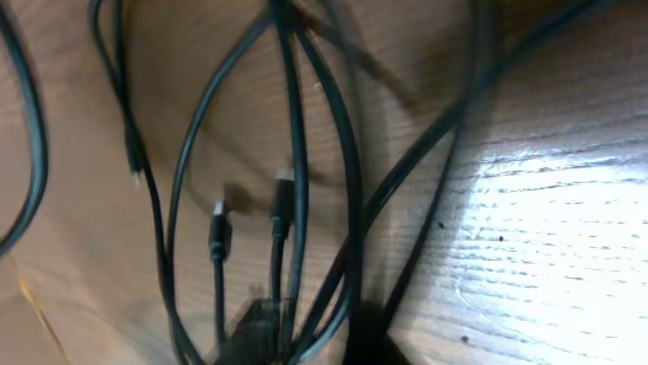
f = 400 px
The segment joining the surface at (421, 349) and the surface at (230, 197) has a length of 11.6 centimetres.
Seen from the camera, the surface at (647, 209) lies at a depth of 10.4 centimetres.
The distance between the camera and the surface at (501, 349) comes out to 14.7 centimetres.
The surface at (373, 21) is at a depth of 12.5 centimetres.
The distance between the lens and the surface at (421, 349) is 17.0 centimetres.
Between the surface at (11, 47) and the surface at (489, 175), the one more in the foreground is the surface at (489, 175).
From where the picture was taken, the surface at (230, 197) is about 20.8 centimetres away.
